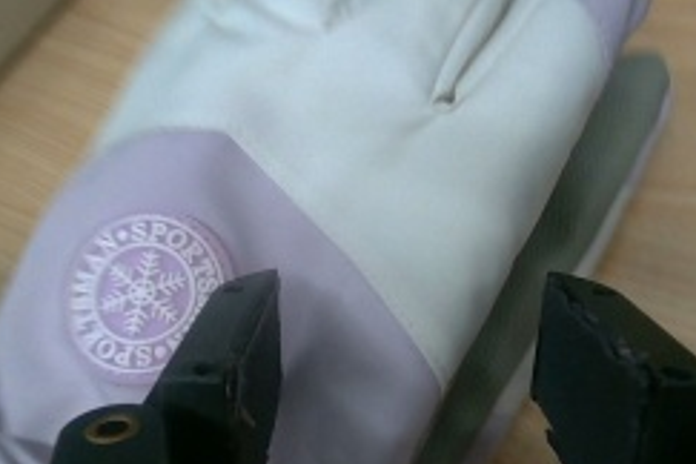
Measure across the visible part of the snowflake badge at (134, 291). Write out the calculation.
True size ≈ 2.6 cm
Edges: (89, 357), (184, 221)
Size in the image = √((184 - 89)² + (357 - 221)²) = 166 px
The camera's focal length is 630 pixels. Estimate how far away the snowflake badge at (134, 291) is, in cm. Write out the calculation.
Depth = focal length × true size / size in the image = 630 × 2.6 / 166 = 9.9 cm
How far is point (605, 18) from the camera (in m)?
0.120
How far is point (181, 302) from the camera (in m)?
0.097
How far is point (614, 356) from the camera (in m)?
0.075
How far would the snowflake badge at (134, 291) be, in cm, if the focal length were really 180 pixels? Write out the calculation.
Depth = focal length × true size / size in the image = 180 × 2.6 / 166 = 2.8 cm
